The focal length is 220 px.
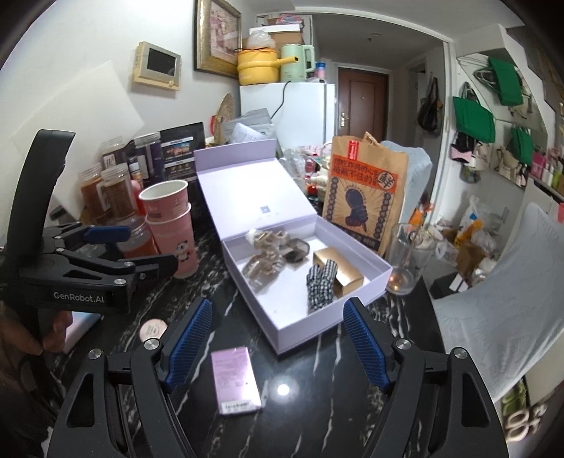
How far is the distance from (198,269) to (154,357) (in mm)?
373

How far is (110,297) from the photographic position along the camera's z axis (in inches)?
3.47

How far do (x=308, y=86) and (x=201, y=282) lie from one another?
106.3cm

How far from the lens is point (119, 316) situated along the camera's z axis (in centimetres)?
30.4

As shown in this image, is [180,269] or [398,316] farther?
[180,269]

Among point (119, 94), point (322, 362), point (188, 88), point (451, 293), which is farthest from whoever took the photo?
point (451, 293)

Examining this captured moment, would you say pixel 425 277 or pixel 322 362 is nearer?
pixel 322 362

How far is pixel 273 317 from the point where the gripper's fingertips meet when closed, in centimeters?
20.9

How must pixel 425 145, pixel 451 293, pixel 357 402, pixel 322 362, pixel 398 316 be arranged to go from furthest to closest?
pixel 425 145, pixel 451 293, pixel 398 316, pixel 322 362, pixel 357 402

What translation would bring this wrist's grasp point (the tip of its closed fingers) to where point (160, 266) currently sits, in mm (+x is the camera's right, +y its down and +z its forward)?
(-89, -17, 17)

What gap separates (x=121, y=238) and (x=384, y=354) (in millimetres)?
255

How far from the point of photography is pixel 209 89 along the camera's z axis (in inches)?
32.63

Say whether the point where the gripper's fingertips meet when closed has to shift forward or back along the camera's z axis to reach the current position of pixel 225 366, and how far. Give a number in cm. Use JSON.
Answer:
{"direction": "forward", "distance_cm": 10.9}

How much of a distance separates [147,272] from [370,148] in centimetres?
38.4

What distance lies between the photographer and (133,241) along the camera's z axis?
0.351 metres

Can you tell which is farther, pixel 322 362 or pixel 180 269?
pixel 180 269

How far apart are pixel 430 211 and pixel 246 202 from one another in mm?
1989

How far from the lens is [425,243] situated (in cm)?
31.9

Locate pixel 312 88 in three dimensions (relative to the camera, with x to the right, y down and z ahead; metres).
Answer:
(0.177, -0.783, 0.914)

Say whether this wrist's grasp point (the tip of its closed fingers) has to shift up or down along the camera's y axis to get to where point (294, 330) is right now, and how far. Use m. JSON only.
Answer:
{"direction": "down", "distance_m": 0.077}

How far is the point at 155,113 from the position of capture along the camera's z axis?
1.839ft

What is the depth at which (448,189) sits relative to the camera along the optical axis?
1.529m

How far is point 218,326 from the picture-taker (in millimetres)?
310

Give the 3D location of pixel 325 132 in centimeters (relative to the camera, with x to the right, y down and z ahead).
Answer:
(25.6, -57.5, 103.6)

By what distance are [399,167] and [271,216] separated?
274 millimetres

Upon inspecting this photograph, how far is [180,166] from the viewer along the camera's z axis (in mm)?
482

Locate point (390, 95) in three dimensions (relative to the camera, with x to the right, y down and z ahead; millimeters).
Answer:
(1921, -2483, 2739)
